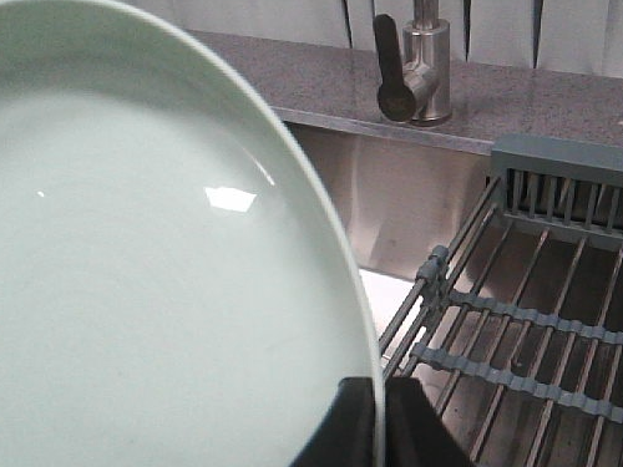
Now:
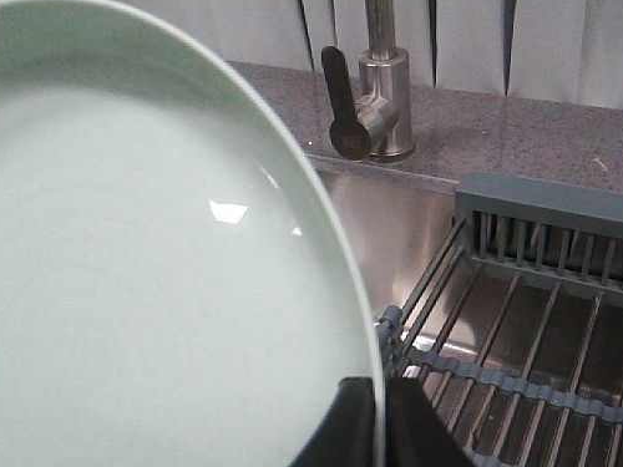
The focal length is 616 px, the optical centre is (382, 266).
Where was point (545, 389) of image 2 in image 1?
[575, 323]
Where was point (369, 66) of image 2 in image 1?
[413, 35]
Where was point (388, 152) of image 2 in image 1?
[427, 117]
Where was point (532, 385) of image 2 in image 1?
[563, 320]
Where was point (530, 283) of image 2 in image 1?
[558, 237]
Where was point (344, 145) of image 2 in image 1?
[390, 107]
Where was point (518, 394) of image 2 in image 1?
[551, 327]
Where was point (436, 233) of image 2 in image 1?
[471, 193]
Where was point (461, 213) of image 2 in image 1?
[496, 171]
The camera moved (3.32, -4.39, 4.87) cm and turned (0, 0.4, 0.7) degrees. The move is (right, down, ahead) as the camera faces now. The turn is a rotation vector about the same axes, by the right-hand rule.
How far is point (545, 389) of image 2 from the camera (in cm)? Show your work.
Same point in image 1: (575, 323)
Lens distortion: small
Corrected for the turn = (575, 323) rotated by (0, -0.4, -0.7) degrees = (571, 321)
Shift in y = 321 - 389 = -68 px
Pixels from centre = 321 - 266 = 55 px
Depth = (focal length * move down - pixels from centre * move ahead) / shift = (616 * (-4.39) - 55 * 4.87) / (-68) = (-2704.24 - 267.85) / (-68) = -2972.09 / (-68) = 43.7 cm
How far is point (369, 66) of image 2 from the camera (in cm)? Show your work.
Same point in image 1: (413, 35)
Lens distortion: small
Corrected for the turn = (413, 35) rotated by (0, -0.4, -0.7) degrees = (406, 35)
Shift in x = 406 - 369 = 37 px
Pixels from centre = 406 - 382 = 24 px
Depth = (focal length * move right - pixels from centre * move ahead) / shift = (616 * 3.32 - 24 * 4.87) / 37 = (2045.12 - 116.88) / 37 = 1928.24 / 37 = 52.1 cm
